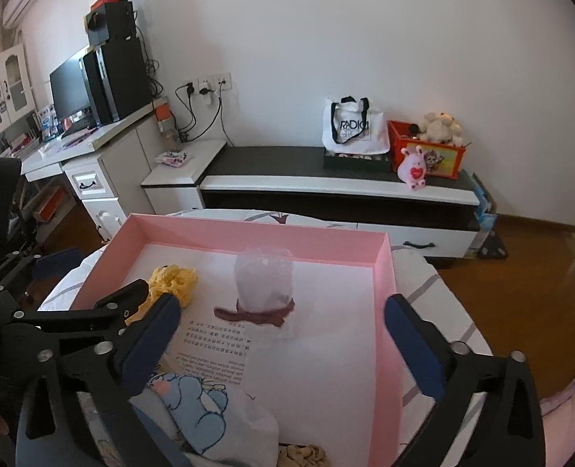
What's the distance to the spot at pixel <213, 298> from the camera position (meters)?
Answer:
about 0.217 meters
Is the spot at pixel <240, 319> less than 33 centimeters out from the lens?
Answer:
yes
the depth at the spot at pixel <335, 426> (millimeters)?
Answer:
about 133 millimeters
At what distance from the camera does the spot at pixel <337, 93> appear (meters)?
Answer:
about 0.938 meters
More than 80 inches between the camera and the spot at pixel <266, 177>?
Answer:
no
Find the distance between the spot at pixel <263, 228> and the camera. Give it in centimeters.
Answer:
about 22.5 centimeters
